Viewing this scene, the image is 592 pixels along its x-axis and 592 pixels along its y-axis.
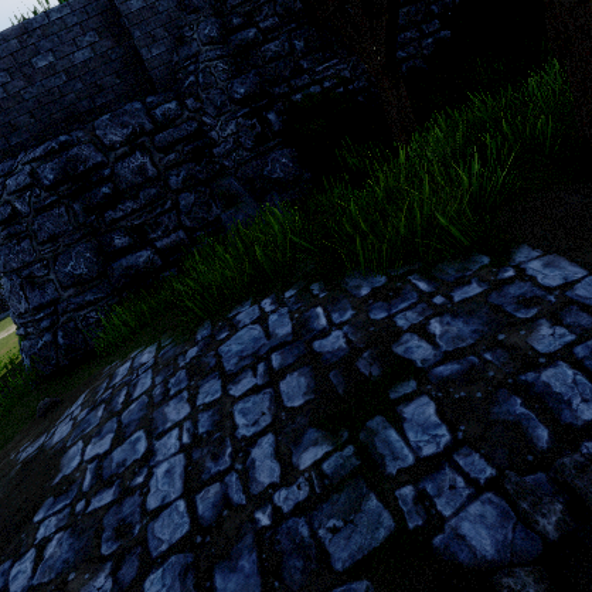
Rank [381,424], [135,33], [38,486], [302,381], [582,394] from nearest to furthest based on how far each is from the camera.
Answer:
1. [582,394]
2. [381,424]
3. [302,381]
4. [38,486]
5. [135,33]

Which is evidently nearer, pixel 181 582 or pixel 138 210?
pixel 181 582

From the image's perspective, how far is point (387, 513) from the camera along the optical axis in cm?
210

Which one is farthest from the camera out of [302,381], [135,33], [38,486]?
[135,33]

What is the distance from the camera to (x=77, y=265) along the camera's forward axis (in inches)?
303

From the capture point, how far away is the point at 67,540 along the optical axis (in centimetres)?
278

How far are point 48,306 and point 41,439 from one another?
12.2ft

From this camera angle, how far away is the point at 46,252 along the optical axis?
756 cm

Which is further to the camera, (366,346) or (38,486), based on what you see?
(38,486)

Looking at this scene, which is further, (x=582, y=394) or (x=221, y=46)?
(x=221, y=46)

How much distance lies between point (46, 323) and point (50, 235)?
1.51m

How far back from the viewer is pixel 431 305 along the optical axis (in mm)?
3074

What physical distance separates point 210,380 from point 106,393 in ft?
4.99

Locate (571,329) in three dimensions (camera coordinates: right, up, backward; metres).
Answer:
(1.45, -0.18, -2.47)

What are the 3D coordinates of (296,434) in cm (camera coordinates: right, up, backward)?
(0, -81, -266)

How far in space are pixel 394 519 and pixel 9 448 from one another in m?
5.30

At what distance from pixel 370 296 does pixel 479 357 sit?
40.4 inches

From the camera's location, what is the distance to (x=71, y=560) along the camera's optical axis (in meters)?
2.61

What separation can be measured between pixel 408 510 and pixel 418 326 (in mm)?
1206

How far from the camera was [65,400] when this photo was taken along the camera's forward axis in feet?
18.0

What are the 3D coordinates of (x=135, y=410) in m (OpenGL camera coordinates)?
(-1.33, -0.94, -3.68)

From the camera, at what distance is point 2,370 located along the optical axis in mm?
14336

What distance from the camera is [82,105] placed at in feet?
27.0
